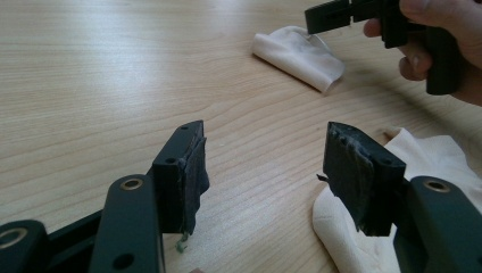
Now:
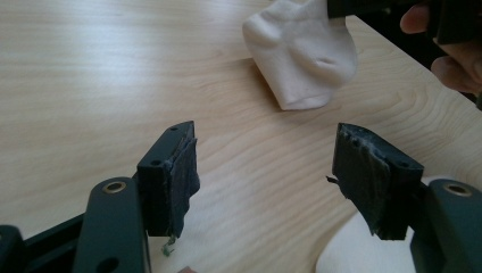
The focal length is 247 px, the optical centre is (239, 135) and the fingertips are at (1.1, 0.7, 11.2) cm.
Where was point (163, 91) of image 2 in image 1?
[169, 68]
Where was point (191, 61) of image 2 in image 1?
[194, 42]
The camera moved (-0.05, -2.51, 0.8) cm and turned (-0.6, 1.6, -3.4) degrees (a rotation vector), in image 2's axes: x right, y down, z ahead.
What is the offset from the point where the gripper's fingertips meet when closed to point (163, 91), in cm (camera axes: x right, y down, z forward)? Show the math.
Same point in image 1: (169, 68)
Lens distortion: small
Corrected for the turn = (169, 68) rotated by (0.6, -1.6, 3.4) degrees = (166, 60)
Shift in y = 60 - 91 = -31 px
Pixels from centre = 60 - 135 = -75 px
Depth = (focal length · move down - pixels from centre · move ahead) / shift = (247 · (-2.51) - (-75) · 0.8) / (-31) = (-619.97 - (-60)) / (-31) = -559.97 / (-31) = 18.1 cm
Right of the camera = (x - centre x) · depth / focal length = (163 - 239) · 18.1 / 247 = -5.6 cm
Down from the camera = (y - centre y) · depth / focal length = (91 - 135) · 18.1 / 247 = -3.2 cm
Offset = (right, down, depth) - fingertips = (-5.6, -3.2, 18.1) - (1.1, 0.7, 11.2) = (-6.7, -3.9, 6.9) cm
Would the fingertips close on that exact spot? no
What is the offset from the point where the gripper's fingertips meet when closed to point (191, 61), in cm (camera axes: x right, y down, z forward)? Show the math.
Same point in image 1: (194, 42)
Lens distortion: small
Corrected for the turn = (194, 42) rotated by (0.6, -1.6, 3.4) degrees = (192, 36)
Shift in y = 36 - 61 = -25 px
Pixels from centre = 36 - 135 = -99 px
Depth = (focal length · move down - pixels from centre · move ahead) / shift = (247 · (-2.51) - (-99) · 0.8) / (-25) = (-619.97 - (-79.2)) / (-25) = -540.77 / (-25) = 21.6 cm
Right of the camera = (x - centre x) · depth / focal length = (191 - 239) · 21.6 / 247 = -4.2 cm
Down from the camera = (y - centre y) · depth / focal length = (61 - 135) · 21.6 / 247 = -6.5 cm
Offset = (right, down, depth) - fingertips = (-4.2, -6.5, 21.6) - (1.1, 0.7, 11.2) = (-5.3, -7.2, 10.4) cm
Would the fingertips close on that exact spot? no
